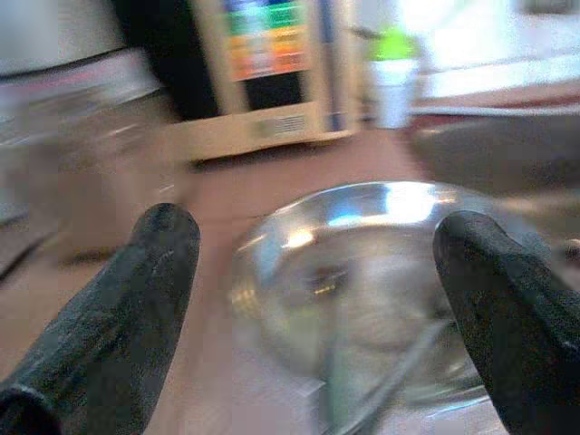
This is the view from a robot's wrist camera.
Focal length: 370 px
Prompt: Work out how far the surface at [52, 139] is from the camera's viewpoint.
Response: 25.1 cm

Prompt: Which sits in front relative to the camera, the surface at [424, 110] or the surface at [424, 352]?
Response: the surface at [424, 352]

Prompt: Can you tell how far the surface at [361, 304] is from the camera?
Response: 22.5 cm

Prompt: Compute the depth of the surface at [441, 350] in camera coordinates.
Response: 18.7 cm

